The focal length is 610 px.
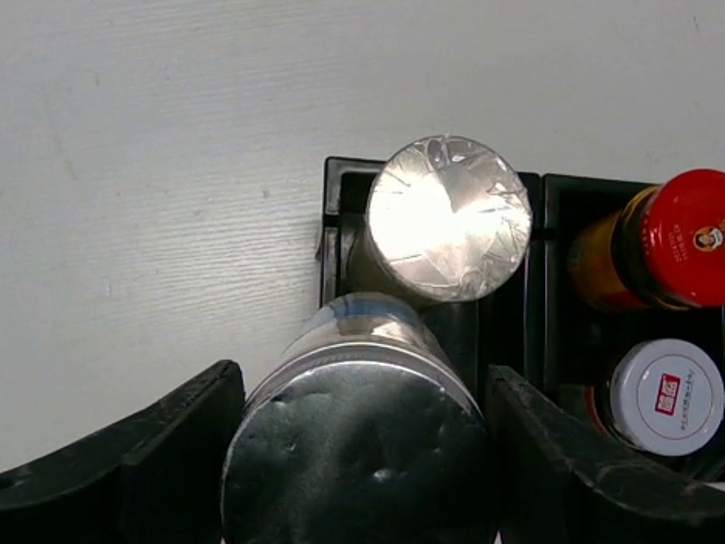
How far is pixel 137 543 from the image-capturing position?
0.276ft

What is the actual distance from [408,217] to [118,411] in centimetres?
23.3

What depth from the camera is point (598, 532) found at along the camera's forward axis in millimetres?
68

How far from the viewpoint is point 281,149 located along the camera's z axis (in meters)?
0.41

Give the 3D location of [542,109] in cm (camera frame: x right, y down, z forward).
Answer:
(12.8, -11.5, 43.1)

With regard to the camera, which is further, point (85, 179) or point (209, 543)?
point (85, 179)

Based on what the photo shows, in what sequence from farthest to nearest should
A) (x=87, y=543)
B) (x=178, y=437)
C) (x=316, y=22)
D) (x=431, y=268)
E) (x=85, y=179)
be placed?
(x=316, y=22)
(x=85, y=179)
(x=431, y=268)
(x=178, y=437)
(x=87, y=543)

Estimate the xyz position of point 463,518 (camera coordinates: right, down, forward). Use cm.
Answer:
(1.9, 4.6, 11.0)

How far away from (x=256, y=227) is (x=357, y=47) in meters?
0.14

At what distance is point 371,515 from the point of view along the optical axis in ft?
0.36

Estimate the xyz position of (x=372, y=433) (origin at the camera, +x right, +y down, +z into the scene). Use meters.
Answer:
(0.002, 0.030, 0.110)

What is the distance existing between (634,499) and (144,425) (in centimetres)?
7.6

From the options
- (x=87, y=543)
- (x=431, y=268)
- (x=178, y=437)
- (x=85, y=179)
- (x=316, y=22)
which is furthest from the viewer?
(x=316, y=22)

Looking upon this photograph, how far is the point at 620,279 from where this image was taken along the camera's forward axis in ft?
1.03

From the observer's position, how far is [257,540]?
10.9 cm

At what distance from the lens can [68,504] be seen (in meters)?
0.07

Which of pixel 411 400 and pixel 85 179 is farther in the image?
pixel 85 179

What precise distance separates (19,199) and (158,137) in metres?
0.09

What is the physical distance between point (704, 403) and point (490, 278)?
158mm

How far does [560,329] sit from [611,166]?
162 mm

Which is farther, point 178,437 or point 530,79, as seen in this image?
point 530,79

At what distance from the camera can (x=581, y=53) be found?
442 millimetres

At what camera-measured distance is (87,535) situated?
0.07 m
